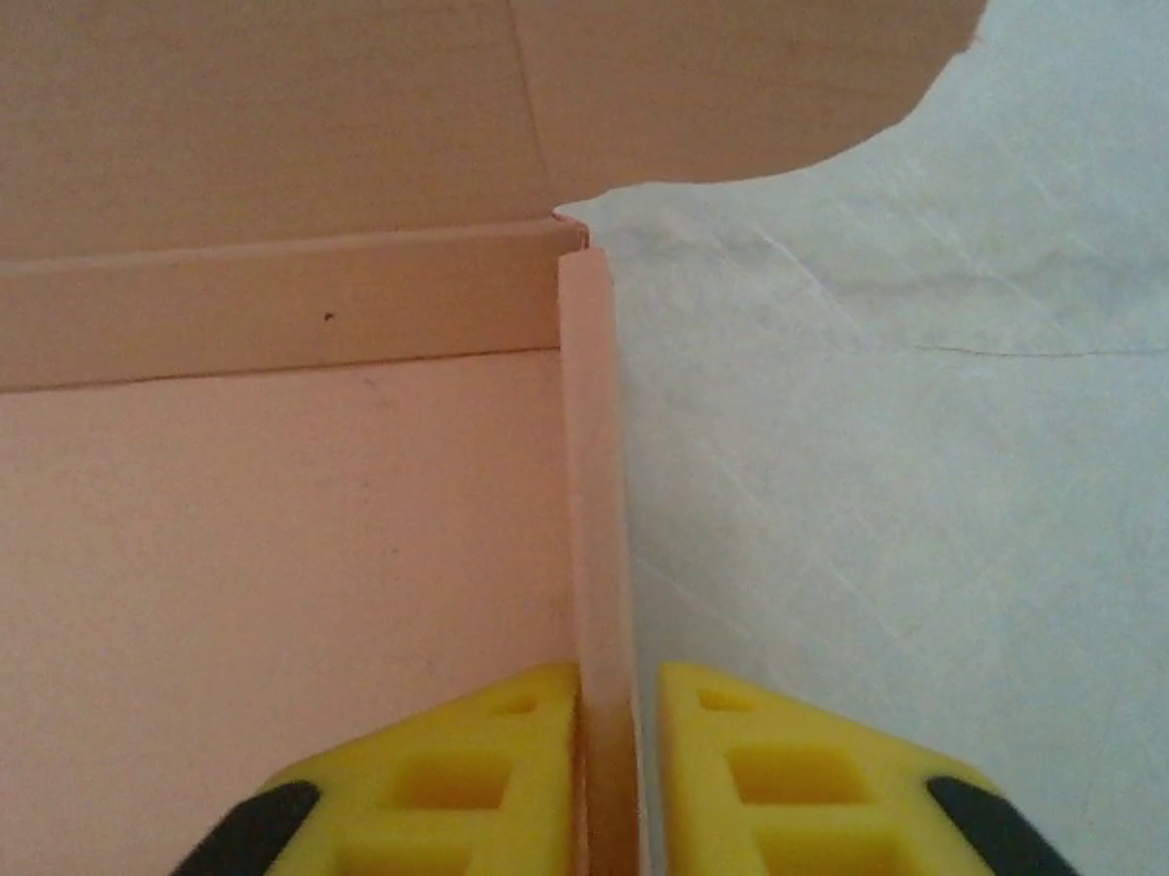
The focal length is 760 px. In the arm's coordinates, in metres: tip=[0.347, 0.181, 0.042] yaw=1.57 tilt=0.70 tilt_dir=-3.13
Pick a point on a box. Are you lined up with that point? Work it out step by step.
Box: at (289, 164)
Spot straight below the gripper: (619, 701)
Offset right in the picture: about -0.034 m
Offset up in the picture: about 0.057 m
Picture right, in the arm's axes = (cos(yaw), sin(yaw)) = (cos(1.57), sin(1.57)) = (0.001, 1.000)
Picture up, in the arm's axes = (-sin(yaw), cos(yaw)) = (-1.000, 0.001)
Move = offset right * picture right + offset up * picture up = -0.034 * (0.001, 1.000) + 0.057 * (-1.000, 0.001) = (-0.057, -0.034) m
Goal = tip + move = (0.347, 0.181) + (-0.057, -0.034) = (0.290, 0.147) m
Distance to move = sqrt((-0.057)^2 + (-0.034)^2) = 0.066 m
Lined up (within 0.02 m)? 0.066 >= 0.02, so no
